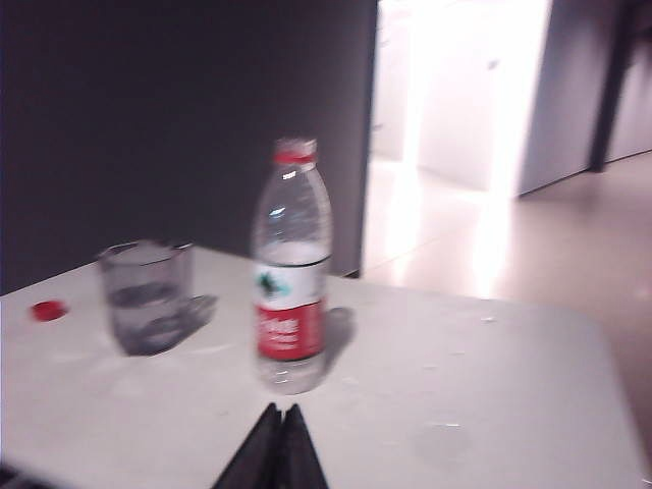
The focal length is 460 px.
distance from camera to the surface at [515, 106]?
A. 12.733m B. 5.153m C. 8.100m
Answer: B.
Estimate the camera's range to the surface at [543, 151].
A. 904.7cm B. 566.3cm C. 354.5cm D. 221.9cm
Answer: B.
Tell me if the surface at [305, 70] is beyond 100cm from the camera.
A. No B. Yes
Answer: B.
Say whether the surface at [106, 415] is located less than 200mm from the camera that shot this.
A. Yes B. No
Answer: B.
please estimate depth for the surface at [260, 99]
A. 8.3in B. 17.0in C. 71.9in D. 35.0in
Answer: C.
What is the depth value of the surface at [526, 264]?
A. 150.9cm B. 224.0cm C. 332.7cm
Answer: C.
